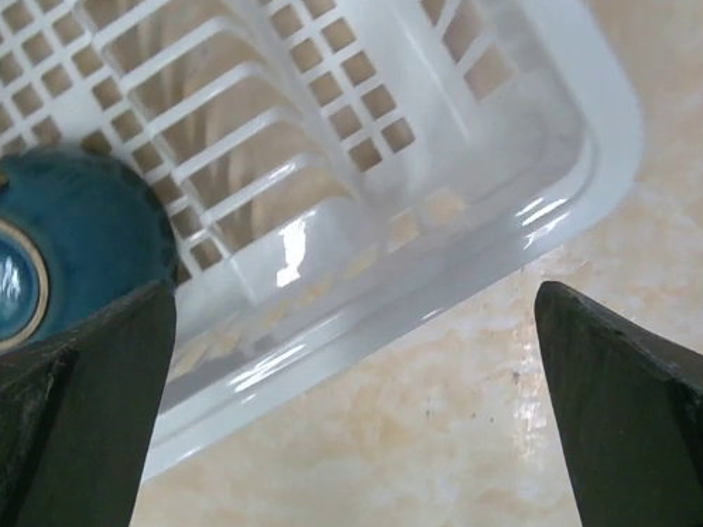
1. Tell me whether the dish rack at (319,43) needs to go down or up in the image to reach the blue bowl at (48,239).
down
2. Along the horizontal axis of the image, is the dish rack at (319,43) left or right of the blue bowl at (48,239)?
right
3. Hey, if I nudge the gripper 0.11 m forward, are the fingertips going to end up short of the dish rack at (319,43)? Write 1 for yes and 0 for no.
1
